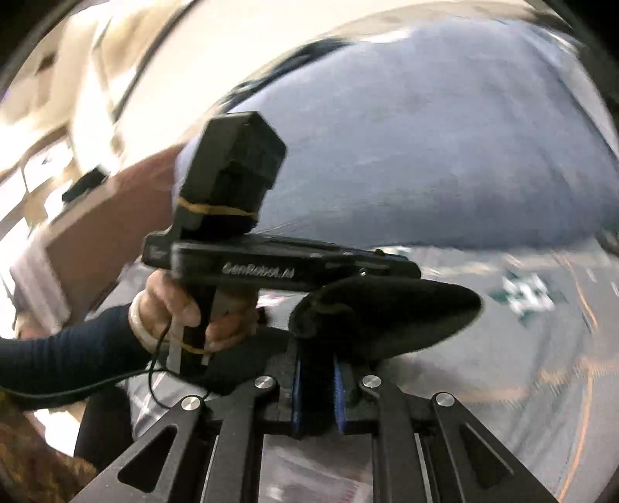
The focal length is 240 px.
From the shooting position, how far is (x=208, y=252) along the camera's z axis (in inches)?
3.93

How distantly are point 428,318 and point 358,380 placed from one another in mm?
51

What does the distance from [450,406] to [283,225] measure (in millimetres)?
503

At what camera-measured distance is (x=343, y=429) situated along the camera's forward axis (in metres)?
0.065

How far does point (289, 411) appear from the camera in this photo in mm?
69

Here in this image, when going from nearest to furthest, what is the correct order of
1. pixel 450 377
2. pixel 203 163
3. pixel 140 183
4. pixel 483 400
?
1. pixel 203 163
2. pixel 483 400
3. pixel 450 377
4. pixel 140 183

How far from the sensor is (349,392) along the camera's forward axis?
76mm

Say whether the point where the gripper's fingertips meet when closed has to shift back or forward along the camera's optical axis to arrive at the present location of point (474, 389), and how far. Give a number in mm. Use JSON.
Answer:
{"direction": "forward", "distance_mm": 23}

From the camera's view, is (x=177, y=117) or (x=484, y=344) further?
(x=177, y=117)

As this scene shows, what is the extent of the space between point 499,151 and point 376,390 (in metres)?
0.406

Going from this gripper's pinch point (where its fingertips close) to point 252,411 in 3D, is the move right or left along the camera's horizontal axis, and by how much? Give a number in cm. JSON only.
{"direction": "left", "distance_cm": 1.9}

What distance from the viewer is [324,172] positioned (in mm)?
437

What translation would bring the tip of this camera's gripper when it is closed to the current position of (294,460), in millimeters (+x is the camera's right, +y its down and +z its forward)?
(-16, 131, 38)

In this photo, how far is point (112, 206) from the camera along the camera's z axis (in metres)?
0.638

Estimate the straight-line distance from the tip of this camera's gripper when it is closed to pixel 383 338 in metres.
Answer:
0.040

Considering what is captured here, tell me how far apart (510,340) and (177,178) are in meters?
0.963

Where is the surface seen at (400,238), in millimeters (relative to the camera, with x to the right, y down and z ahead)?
(163, -66, 411)

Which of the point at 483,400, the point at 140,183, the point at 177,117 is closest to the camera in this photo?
the point at 483,400

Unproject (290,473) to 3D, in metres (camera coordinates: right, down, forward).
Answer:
(-0.018, 0.177, 0.156)

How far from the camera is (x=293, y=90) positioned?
409 millimetres

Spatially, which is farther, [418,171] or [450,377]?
[418,171]

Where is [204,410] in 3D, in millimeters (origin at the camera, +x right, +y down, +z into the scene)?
(-36, 46, 65)

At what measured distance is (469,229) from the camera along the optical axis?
33.2cm

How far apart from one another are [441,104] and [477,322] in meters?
0.345

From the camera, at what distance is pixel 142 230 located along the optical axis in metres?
0.739

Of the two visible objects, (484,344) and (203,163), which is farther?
(484,344)

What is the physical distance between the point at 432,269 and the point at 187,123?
117.2 centimetres
